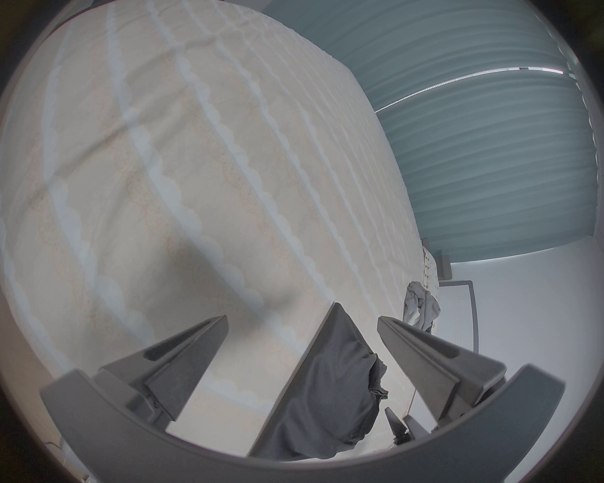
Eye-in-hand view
The distance separating the surface at [235, 386] and the surface at [198, 116] is roughly 24.9 cm.
From the lens, the surface at [258, 108] is about 16.6 cm away.
In this image, the depth of the surface at [357, 147] is roughly 38.3 cm.
From the camera's viewpoint, the farther of the surface at [390, 297] and the surface at [315, 103] is the surface at [390, 297].
The distance between the lens and the surface at [271, 97] is 18.3 cm.
From the viewpoint of this photo, the surface at [235, 386] is 10.6 cm away.
